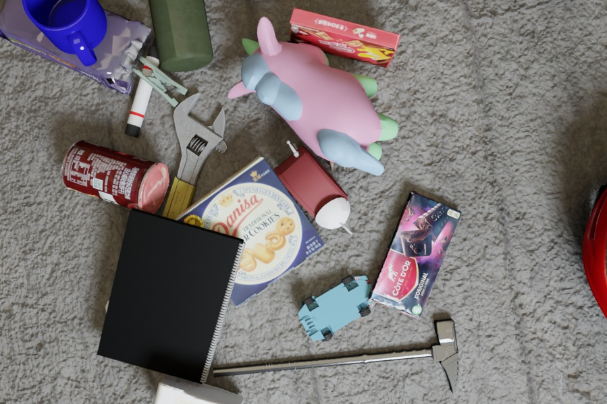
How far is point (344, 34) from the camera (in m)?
0.770
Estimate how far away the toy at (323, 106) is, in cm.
75.0
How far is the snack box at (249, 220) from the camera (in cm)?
81.0
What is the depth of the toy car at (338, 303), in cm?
81.8
